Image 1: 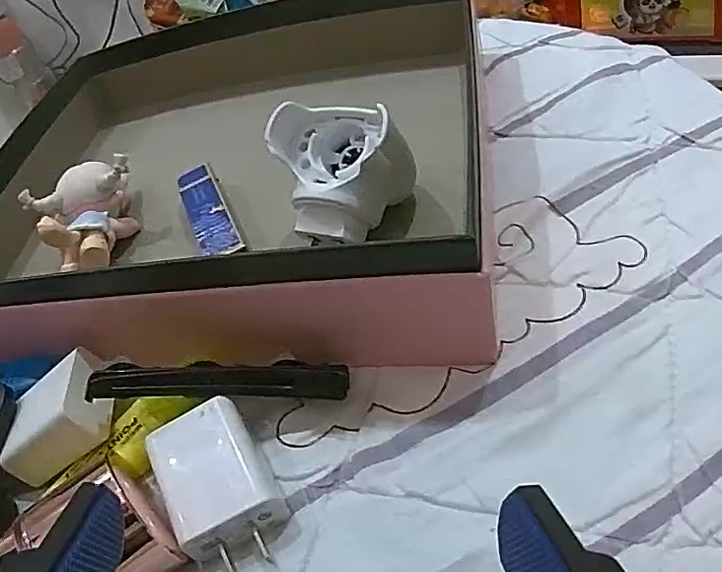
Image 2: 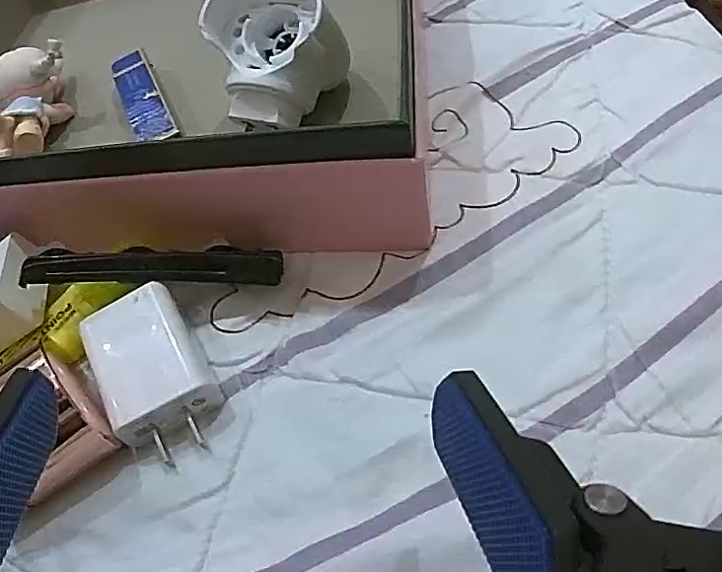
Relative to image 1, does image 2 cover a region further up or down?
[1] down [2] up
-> 1
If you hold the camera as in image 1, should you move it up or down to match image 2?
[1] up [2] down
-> 2
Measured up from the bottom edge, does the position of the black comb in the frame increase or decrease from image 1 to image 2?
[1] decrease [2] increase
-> 2
